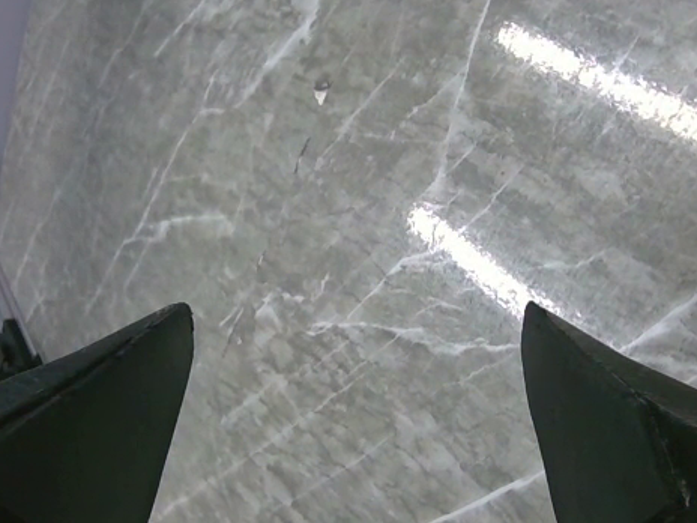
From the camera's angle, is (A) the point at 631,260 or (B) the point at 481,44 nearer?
(A) the point at 631,260

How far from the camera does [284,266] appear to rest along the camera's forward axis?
1.112 ft

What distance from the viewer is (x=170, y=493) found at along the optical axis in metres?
0.442

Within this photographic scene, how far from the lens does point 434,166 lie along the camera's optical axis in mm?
261

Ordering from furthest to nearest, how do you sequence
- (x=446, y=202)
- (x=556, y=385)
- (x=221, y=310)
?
(x=221, y=310) > (x=446, y=202) > (x=556, y=385)

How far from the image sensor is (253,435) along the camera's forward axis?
1.198 ft

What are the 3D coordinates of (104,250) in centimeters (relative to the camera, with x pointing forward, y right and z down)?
(51.6, -21.0, -1.0)

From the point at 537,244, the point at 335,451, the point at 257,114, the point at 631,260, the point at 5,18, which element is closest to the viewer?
the point at 631,260

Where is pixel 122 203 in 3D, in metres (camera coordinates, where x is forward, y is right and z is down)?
(0.490, -0.185, -0.048)

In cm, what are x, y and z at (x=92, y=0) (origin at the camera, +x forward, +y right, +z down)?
(52.8, -22.9, -23.3)

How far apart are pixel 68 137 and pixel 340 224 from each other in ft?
1.276

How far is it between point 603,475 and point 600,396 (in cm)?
1.3

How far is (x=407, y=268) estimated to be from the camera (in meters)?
0.274

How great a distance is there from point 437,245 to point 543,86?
0.262ft

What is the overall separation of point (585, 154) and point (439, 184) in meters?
0.067

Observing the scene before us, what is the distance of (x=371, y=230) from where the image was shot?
0.950 ft

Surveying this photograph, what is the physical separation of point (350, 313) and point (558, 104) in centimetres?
14.3

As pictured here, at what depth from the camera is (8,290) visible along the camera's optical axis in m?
0.715

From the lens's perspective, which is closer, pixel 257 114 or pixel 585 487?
pixel 585 487

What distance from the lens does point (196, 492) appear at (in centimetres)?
41.6

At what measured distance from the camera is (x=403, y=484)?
279mm

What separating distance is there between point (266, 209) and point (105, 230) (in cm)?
22.8

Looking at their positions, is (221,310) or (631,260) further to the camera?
(221,310)
